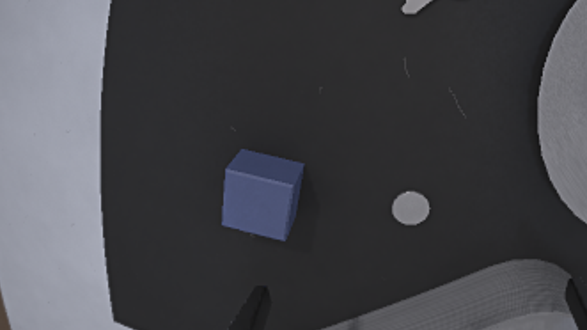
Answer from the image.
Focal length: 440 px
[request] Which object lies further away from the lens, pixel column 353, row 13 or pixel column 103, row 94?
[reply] pixel column 103, row 94
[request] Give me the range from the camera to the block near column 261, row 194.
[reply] about 19.5 centimetres
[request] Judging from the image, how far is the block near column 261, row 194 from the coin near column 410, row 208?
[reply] about 7.2 centimetres
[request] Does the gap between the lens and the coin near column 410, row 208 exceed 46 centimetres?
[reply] nope
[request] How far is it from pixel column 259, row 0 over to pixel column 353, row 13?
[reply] about 4.2 centimetres
